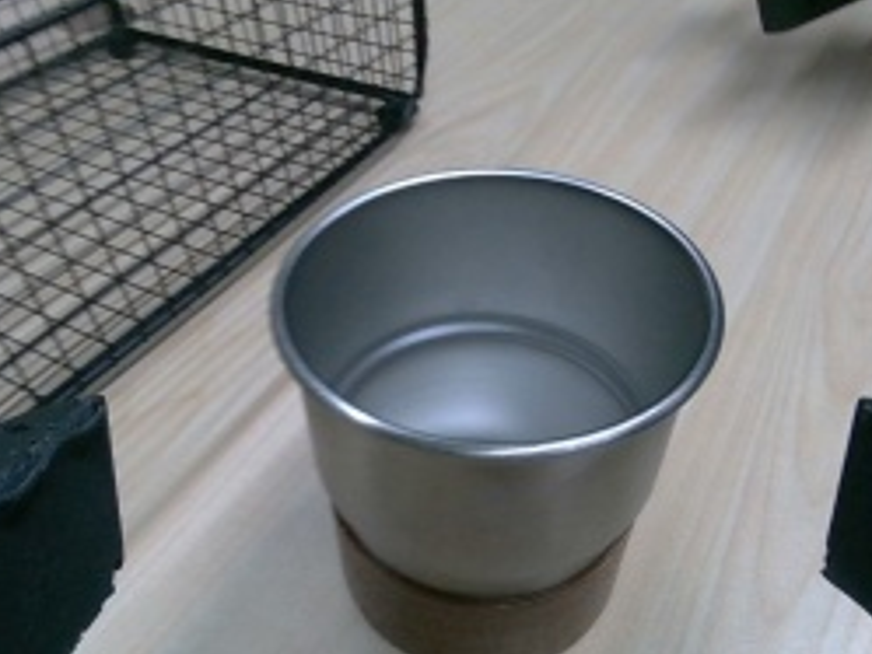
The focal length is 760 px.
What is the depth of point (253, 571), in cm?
19.1
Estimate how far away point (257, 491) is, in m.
0.21
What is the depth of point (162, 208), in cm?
30.7
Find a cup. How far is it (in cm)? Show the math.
Pixel: (495, 299)
Edge pixels: (365, 610), (560, 176)
Span in pixels = √((560 - 365)² + (610 - 176)²) = 476 px
Actual span ≈ 10.4 cm
Distance = focal length · actual span / span in pixels = 760 · 10.4 / 476 = 16.6 cm
